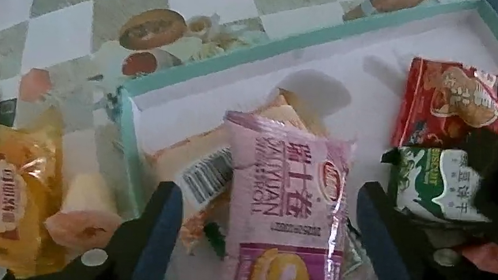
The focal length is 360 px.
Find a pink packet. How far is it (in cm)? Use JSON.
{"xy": [283, 262], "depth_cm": 12.0}
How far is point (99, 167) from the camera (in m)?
0.209
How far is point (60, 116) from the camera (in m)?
0.223
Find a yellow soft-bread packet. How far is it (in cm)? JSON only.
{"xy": [23, 179], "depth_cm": 16.4}
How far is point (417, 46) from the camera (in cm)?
26.1
